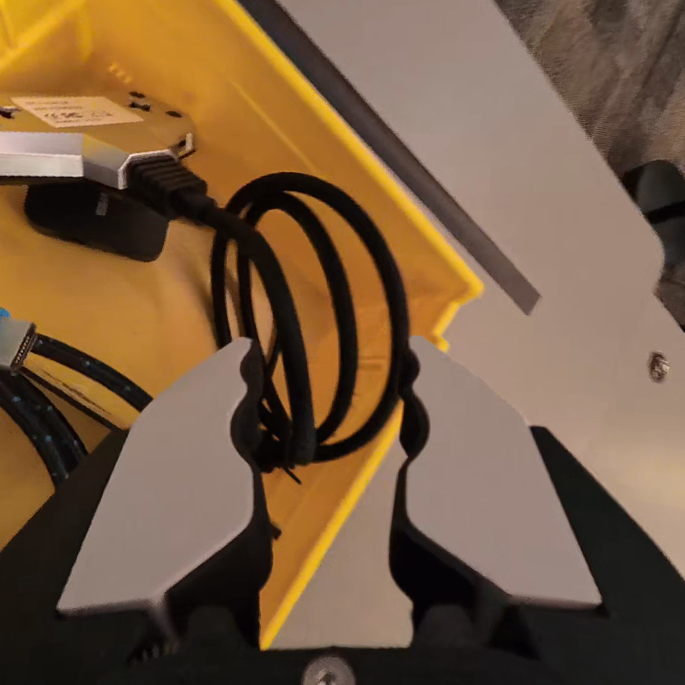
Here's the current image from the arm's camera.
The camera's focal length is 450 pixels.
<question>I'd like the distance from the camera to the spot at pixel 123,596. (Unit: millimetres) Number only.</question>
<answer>60</answer>
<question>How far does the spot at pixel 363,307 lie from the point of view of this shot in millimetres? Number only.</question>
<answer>275</answer>
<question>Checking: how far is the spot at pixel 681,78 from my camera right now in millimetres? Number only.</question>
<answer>1860</answer>
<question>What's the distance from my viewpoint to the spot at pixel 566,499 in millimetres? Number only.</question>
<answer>77</answer>
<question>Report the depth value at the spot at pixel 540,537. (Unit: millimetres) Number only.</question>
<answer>70</answer>
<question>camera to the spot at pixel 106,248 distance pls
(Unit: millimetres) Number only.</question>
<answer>226</answer>
